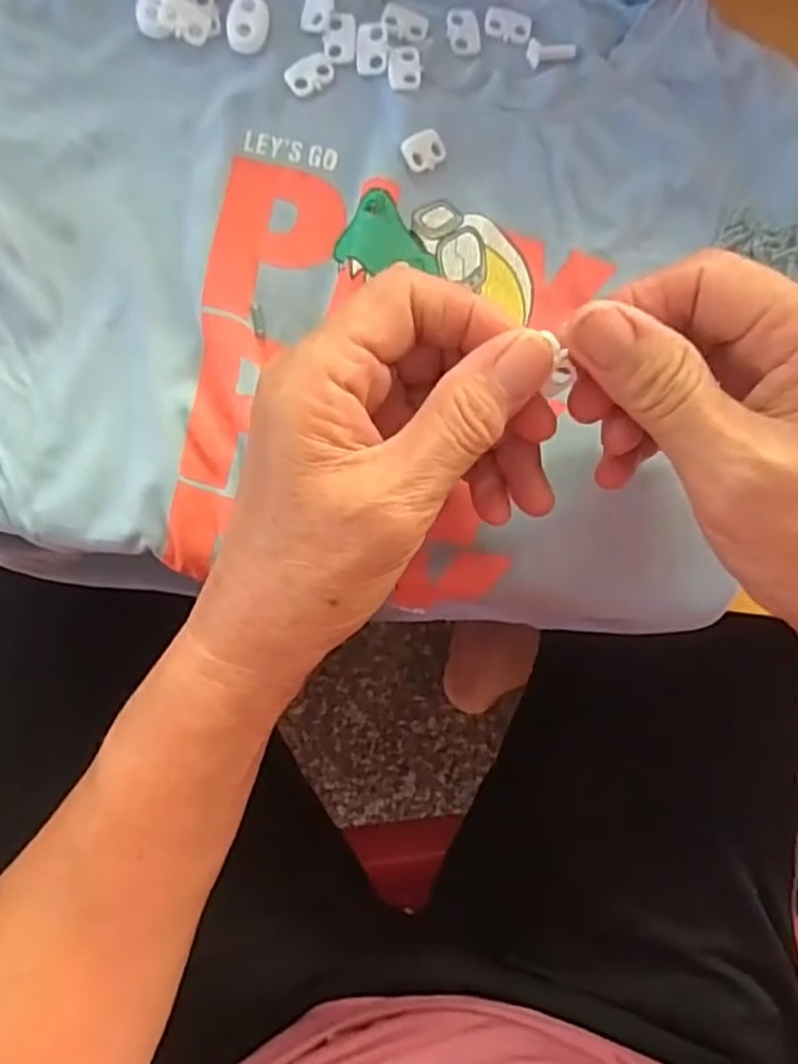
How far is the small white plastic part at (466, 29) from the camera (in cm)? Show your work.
Edge pixels: (463, 8), (463, 57)
True size ≈ 1.9 cm
Size in the image = 57 - 8 = 49 px
Focal length ≈ 710 px
Depth = focal length * true size / size in the image = 710 * 1.9 / 49 = 27.5 cm
